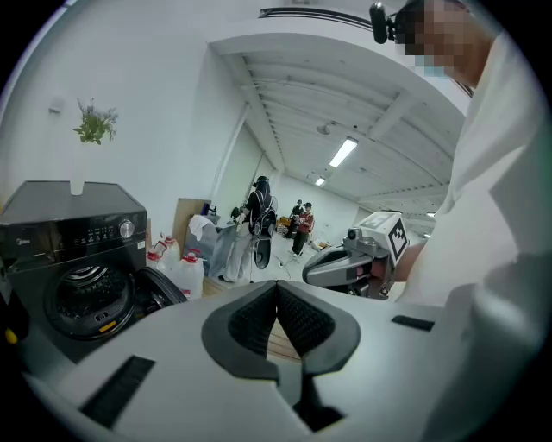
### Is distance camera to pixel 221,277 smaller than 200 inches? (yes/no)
Yes.

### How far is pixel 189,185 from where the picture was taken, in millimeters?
1411

